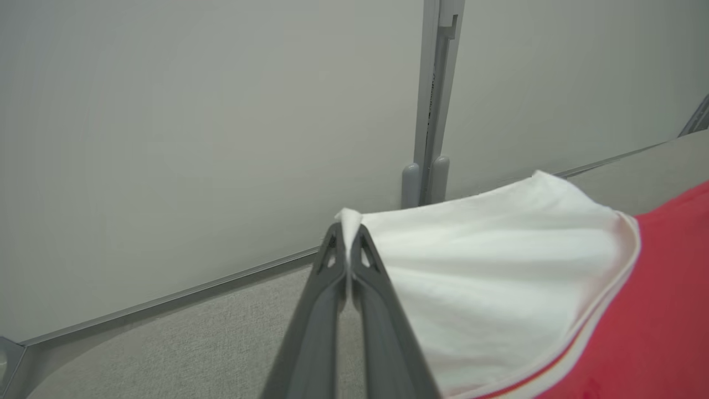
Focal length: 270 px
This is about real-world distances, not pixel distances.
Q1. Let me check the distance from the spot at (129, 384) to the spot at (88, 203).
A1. 34.8 cm

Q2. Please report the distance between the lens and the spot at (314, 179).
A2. 52.1 cm

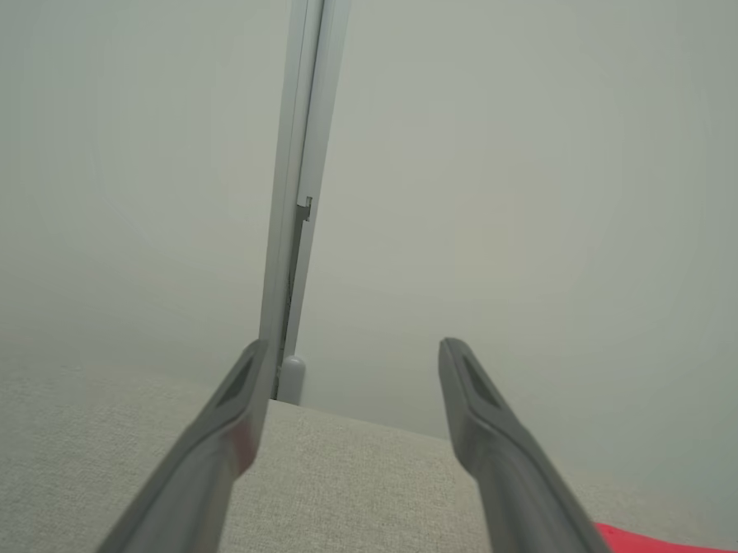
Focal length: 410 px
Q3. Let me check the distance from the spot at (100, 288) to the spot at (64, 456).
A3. 49.0 cm

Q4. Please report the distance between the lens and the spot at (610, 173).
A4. 55.1 cm

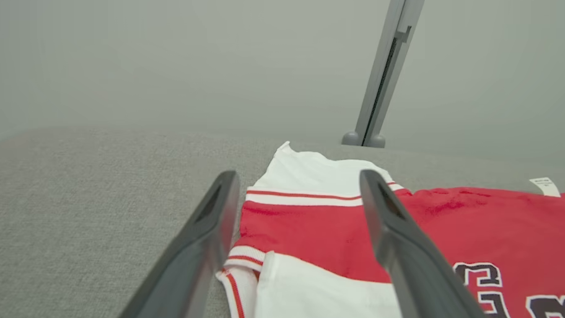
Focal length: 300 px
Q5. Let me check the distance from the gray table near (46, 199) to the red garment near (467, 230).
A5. 37.6 cm

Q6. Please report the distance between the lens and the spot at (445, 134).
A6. 75.4 cm

